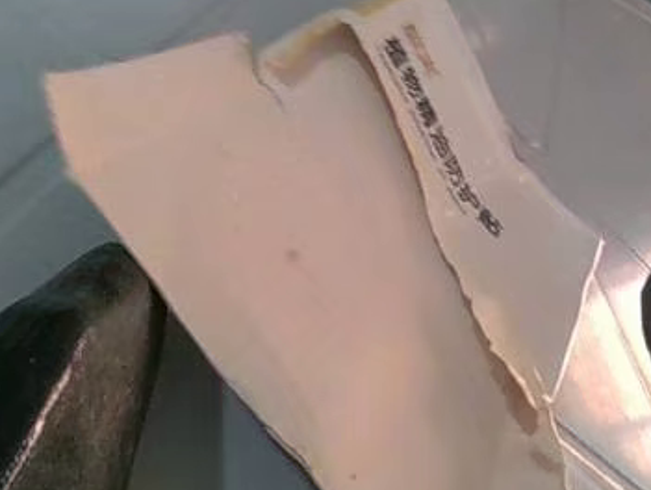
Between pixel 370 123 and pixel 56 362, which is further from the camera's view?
pixel 370 123

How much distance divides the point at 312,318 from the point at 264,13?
82 mm

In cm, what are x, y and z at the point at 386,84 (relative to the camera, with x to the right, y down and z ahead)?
(1.3, -3.6, 16.6)

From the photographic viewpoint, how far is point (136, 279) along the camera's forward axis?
89 millimetres

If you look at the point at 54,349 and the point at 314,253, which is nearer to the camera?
the point at 54,349

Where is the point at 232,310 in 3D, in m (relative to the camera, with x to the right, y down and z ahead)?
(-0.012, 0.009, 0.099)

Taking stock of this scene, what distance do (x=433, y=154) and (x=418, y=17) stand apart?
4.1cm

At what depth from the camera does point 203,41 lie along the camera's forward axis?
0.13 m

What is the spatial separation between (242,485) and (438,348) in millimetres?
53

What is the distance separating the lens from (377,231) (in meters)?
0.14

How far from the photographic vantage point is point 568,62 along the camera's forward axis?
0.33 meters

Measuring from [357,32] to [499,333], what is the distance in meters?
0.07

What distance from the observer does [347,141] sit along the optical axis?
0.15m

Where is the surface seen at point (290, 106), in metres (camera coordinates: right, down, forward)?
(-0.007, -0.026, 0.141)

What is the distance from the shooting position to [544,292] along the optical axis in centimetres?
18.2

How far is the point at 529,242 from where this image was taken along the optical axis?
0.611 feet

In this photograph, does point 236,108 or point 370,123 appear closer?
point 236,108

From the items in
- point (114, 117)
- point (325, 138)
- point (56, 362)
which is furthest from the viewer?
point (325, 138)

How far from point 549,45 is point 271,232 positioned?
0.25m

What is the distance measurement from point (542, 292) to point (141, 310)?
119 mm

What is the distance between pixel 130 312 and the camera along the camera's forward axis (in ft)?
0.28

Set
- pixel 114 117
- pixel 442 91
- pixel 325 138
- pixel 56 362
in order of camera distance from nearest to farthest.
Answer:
pixel 56 362
pixel 114 117
pixel 325 138
pixel 442 91

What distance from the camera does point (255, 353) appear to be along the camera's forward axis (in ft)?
0.32
